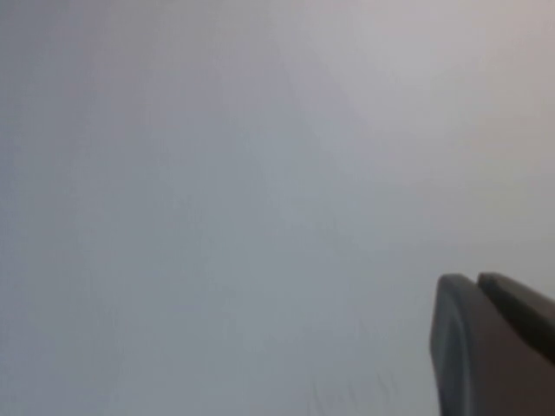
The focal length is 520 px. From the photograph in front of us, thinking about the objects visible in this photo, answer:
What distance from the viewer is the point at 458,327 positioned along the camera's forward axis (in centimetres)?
9.9

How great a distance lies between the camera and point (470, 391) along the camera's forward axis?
0.073m

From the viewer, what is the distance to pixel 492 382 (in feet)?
0.239

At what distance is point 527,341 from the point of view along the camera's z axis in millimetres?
88

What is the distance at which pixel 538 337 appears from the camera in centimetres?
9.0

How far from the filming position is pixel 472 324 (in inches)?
3.61

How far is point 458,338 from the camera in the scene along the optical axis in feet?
0.322

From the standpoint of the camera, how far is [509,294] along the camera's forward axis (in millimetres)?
104

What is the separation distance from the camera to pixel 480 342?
85 millimetres
